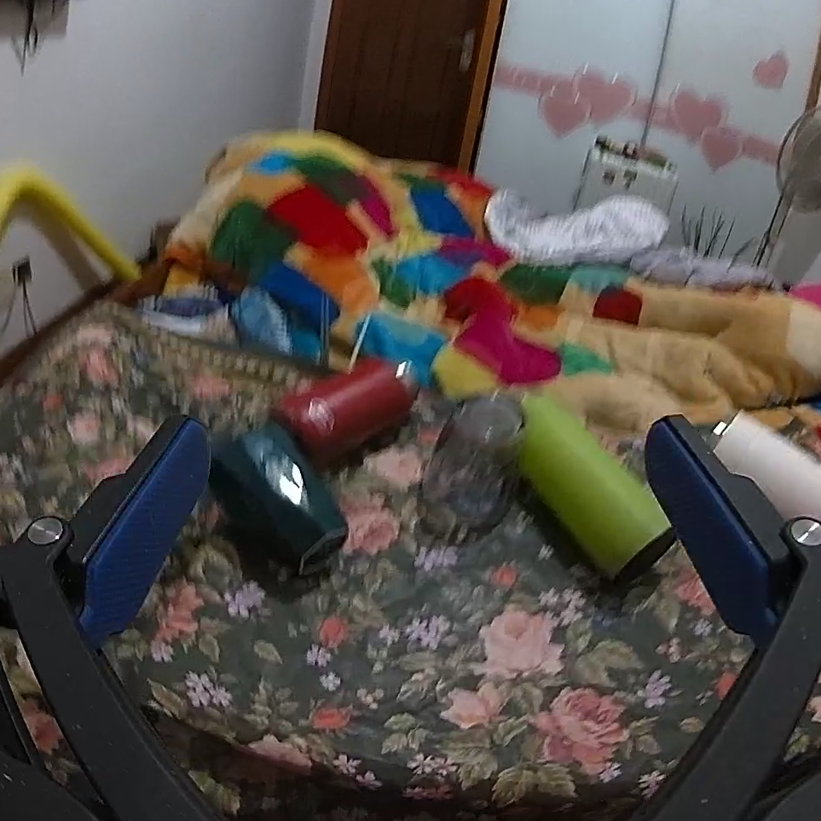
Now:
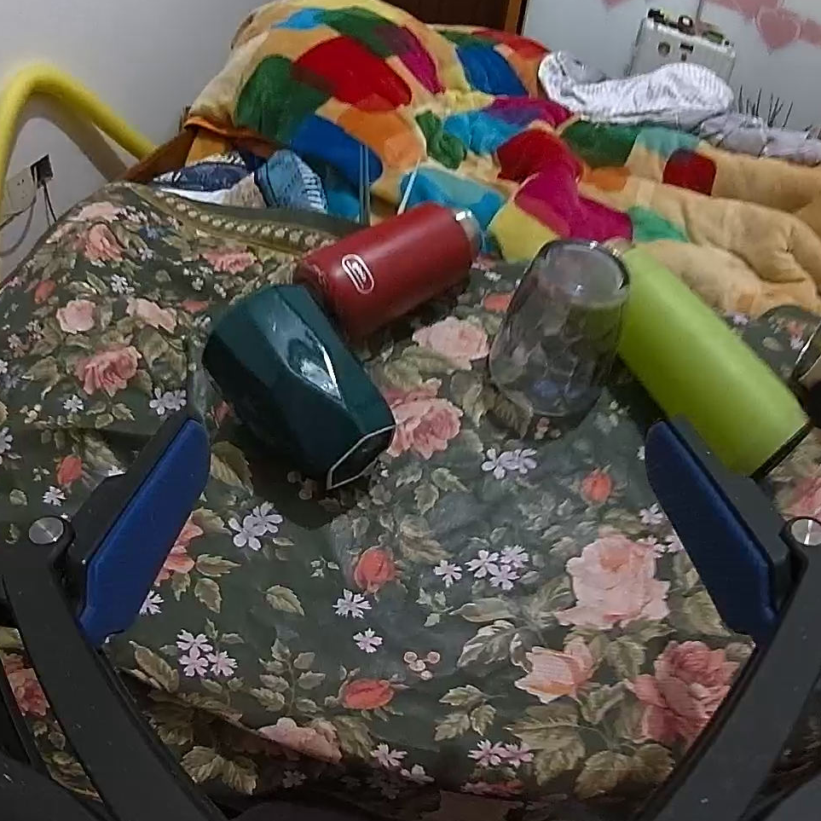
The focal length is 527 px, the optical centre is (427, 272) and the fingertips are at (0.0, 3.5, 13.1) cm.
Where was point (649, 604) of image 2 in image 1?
[546, 661]
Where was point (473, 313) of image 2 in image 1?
[412, 443]
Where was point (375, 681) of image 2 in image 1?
[336, 709]
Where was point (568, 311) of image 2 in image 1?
[477, 450]
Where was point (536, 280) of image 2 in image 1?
[453, 427]
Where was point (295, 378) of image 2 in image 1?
[274, 491]
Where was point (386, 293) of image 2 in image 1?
[342, 431]
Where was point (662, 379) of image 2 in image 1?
[558, 495]
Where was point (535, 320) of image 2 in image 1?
[454, 455]
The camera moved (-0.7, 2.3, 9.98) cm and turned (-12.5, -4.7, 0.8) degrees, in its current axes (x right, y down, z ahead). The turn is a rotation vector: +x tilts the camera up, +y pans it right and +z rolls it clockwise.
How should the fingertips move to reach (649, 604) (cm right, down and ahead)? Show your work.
Same point in image 1: (546, 661)
Lens distortion: too large to triangulate
Depth by eye ~ 20.4 cm
Right of the camera ~ 10.9 cm
Down from the camera ~ 16.4 cm
Offset = (right, down, depth) - fingertips = (10.9, 16.4, 20.4) - (0.0, 3.5, 13.1) = (10.9, 12.9, 7.3) cm
Would the fingertips close on that exact spot? no
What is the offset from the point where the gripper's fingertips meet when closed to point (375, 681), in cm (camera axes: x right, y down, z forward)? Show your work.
Same point in image 1: (336, 709)
Lens distortion: too large to triangulate
Depth by eye ~ 17.4 cm
Right of the camera ~ -2.2 cm
Down from the camera ~ 17.6 cm
Offset = (right, down, depth) - fingertips = (-2.2, 17.6, 17.4) - (0.0, 3.5, 13.1) = (-2.2, 14.1, 4.3) cm
Would the fingertips close on that exact spot? no
